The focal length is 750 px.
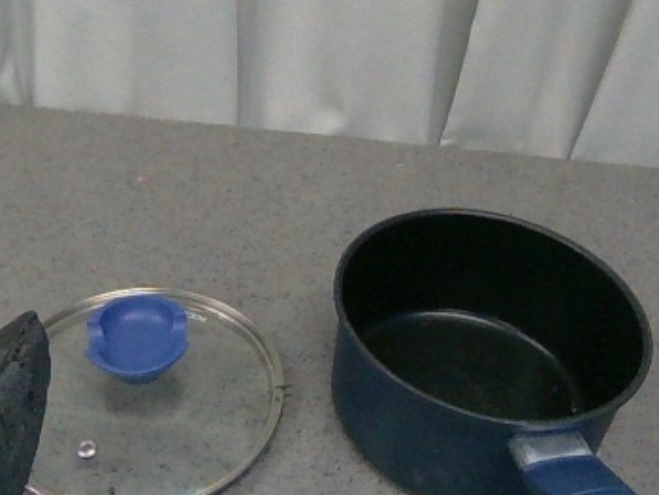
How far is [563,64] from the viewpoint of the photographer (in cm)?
68.4

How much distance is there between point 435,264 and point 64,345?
0.244m

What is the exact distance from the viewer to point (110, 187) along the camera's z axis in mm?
627

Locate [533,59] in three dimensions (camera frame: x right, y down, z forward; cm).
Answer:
(18.1, -16.8, 66.9)

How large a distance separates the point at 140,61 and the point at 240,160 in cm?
13.7

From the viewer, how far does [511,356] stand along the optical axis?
0.500 meters

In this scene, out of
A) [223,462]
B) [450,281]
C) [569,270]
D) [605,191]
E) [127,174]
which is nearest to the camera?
[223,462]

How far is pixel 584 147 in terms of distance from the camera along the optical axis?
0.727m

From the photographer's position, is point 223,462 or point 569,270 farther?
point 569,270

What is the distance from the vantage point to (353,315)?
0.472m

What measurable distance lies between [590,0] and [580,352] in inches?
13.22

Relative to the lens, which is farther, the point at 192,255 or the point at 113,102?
the point at 113,102

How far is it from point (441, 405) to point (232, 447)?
5.24 inches

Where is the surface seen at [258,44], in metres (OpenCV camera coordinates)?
(-0.066, -0.190, 0.690)

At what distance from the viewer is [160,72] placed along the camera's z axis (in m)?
0.697

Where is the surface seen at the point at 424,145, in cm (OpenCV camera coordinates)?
(9.1, -9.9, 73.1)

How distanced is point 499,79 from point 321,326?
12.14 inches

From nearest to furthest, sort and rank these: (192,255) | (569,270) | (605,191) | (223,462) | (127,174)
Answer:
(223,462)
(569,270)
(192,255)
(127,174)
(605,191)

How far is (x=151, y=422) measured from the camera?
1.424 ft

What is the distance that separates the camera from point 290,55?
69.1 cm

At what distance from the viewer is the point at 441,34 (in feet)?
2.184

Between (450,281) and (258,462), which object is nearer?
(258,462)

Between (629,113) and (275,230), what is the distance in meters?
0.351
